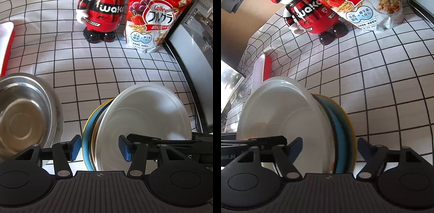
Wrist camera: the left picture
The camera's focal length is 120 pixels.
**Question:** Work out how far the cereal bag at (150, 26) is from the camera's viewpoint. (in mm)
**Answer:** The camera is 252 mm from the cereal bag at (150, 26).

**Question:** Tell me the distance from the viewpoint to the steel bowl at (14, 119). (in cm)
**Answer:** 19.5 cm or so.

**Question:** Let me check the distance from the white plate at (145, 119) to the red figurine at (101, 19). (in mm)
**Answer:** Approximately 237 mm.

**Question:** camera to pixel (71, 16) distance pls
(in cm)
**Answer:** Roughly 27.6 cm.

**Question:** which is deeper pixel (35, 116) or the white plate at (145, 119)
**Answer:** Pixel (35, 116) is further.

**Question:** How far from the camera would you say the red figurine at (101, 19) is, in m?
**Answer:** 0.232 m.

